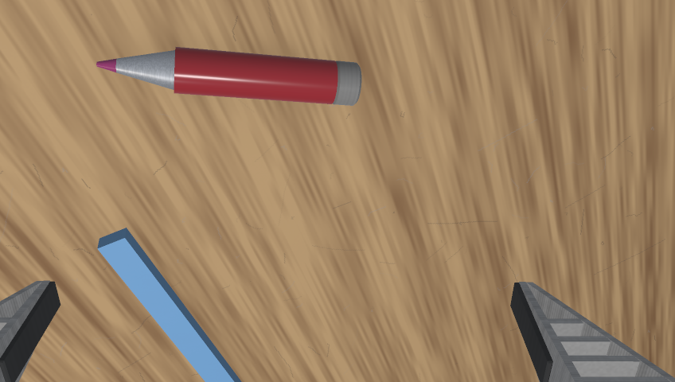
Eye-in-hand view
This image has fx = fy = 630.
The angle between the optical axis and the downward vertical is 37°.
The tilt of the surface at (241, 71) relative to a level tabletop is 35°.
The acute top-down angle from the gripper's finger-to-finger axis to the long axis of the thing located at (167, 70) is 9°.
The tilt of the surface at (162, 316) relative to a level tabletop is 0°.
